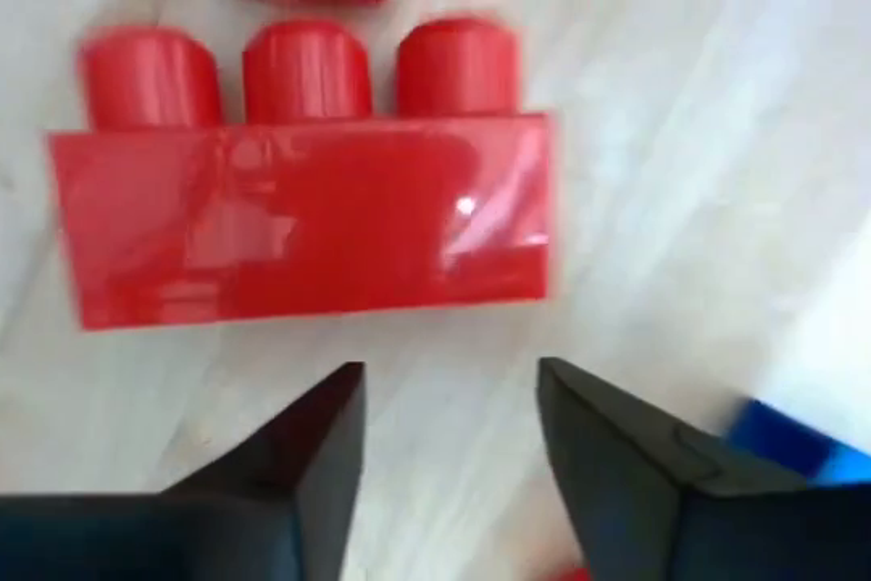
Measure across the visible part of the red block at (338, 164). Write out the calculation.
Actual size ≈ 8.9 cm
Opposite edges: (58, 183), (547, 151)
Size in the image = √((547 - 58)² + (183 - 151)²) = 490 px
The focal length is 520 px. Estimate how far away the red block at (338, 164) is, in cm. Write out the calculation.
Distance from the camera = focal length · actual size / size in the image = 520 · 8.9 / 490 = 9.4 cm
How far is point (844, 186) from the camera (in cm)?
14.1
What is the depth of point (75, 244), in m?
0.09
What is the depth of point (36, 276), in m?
0.13
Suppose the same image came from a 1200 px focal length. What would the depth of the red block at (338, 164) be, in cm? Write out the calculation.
Distance from the camera = focal length · actual size / size in the image = 1200 · 8.9 / 490 = 21.8 cm
